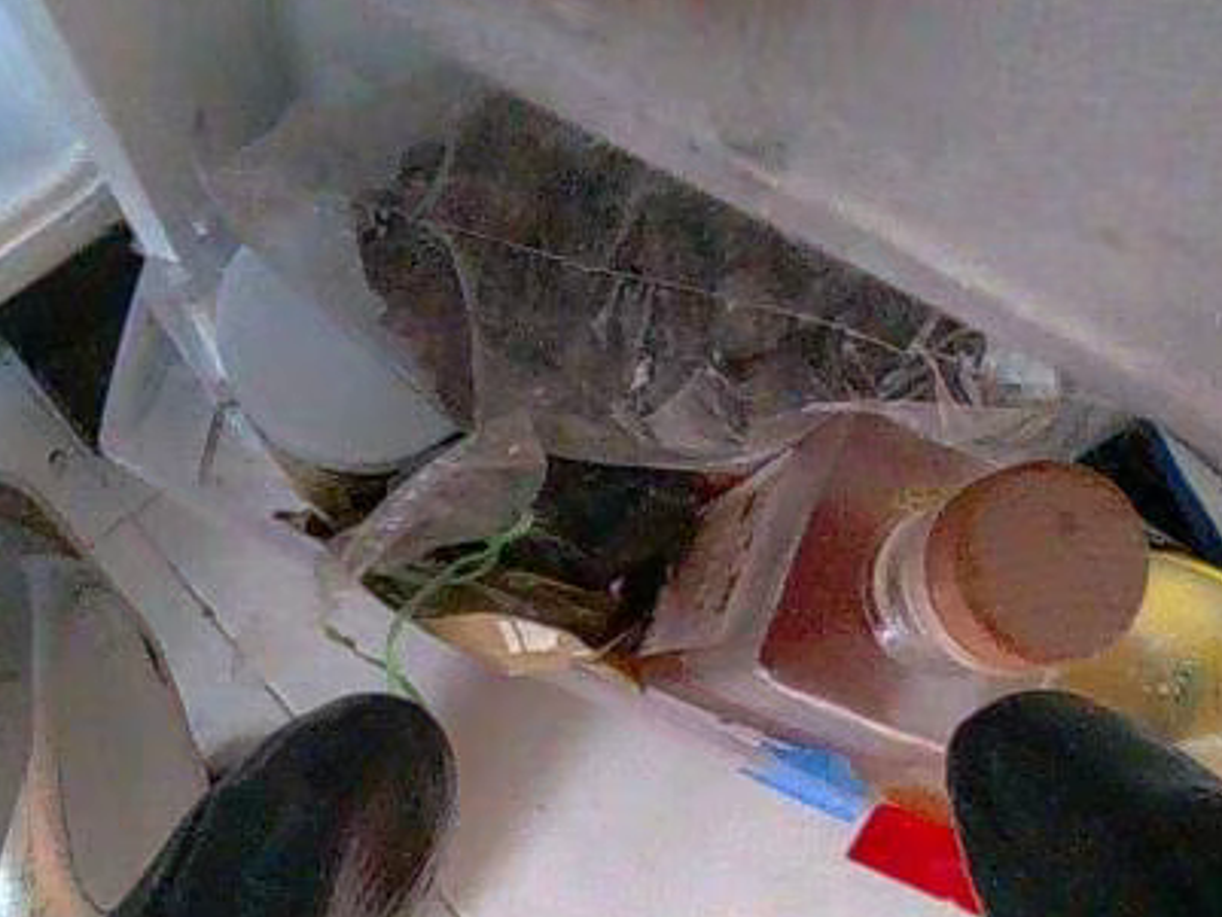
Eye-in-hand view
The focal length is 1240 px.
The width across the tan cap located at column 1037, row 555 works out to 3 cm.
